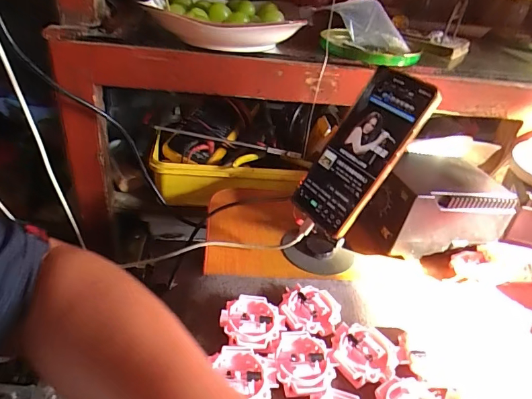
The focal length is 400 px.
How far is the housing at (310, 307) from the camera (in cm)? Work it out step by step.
Edge pixels: (279, 310), (341, 310)
Physical size across the view ≈ 5.7 cm
Size in pixels = 341 - 279 = 62 px
Distance = focal length · physical size / size in pixels = 400 · 5.7 / 62 = 36.8 cm
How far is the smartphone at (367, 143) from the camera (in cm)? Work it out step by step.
Edge pixels: (416, 77), (314, 222)
Physical size across the view ≈ 17.3 cm
Size in pixels = √((416 - 314)² + (222 - 77)²) = 177 px
Distance = focal length · physical size / size in pixels = 400 · 17.3 / 177 = 39.1 cm
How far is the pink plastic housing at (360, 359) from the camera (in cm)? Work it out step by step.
Edge pixels: (331, 359), (398, 359)
Physical size across the view ≈ 5.6 cm
Size in pixels = 398 - 331 = 67 px
Distance = focal length · physical size / size in pixels = 400 · 5.6 / 67 = 33.4 cm
